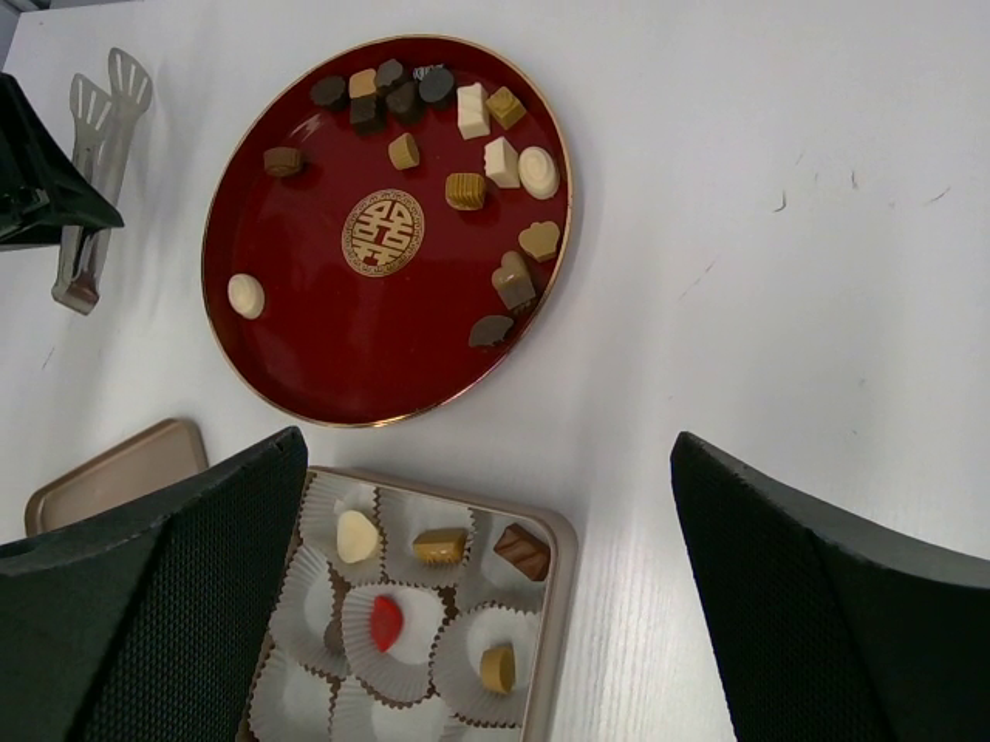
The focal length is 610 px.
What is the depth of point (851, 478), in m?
0.336
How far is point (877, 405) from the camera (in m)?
0.338
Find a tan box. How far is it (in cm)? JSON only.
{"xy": [554, 634], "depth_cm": 34.9}
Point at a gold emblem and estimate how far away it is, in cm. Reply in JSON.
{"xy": [382, 232], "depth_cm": 46.0}
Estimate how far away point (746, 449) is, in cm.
35.6
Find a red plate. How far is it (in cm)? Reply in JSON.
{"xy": [356, 356], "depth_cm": 44.7}
